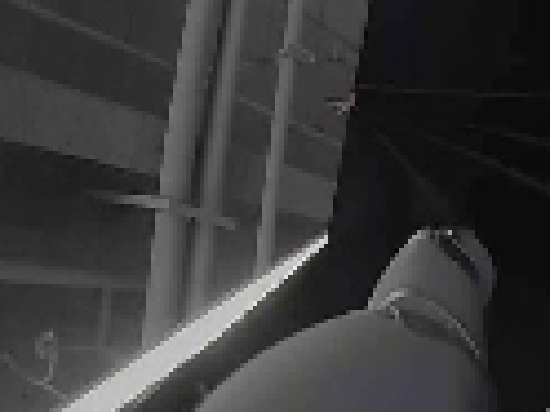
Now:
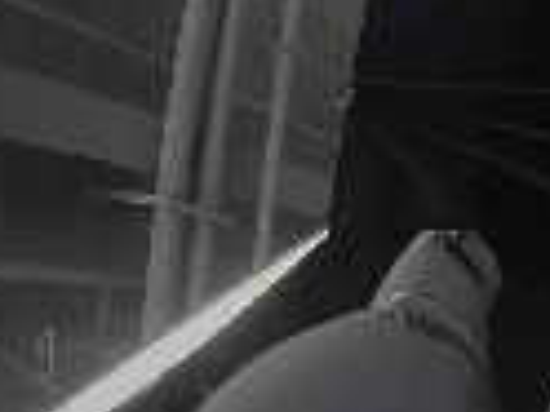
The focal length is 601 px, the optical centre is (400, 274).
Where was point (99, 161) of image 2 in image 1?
[101, 164]
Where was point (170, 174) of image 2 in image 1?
[172, 178]
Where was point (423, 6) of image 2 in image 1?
[426, 12]
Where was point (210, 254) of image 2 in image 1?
[212, 257]
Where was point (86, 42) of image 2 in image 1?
[88, 44]
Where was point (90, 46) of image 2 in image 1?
[93, 48]
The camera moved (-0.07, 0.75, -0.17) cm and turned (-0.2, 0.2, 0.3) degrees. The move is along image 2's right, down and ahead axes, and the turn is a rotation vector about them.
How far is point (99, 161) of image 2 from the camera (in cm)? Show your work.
Same point in image 1: (101, 164)
Lens distortion: too large to triangulate
Depth: about 229.7 cm
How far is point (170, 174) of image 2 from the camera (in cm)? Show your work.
Same point in image 1: (172, 178)
Lens distortion: too large to triangulate
Depth: about 227.7 cm
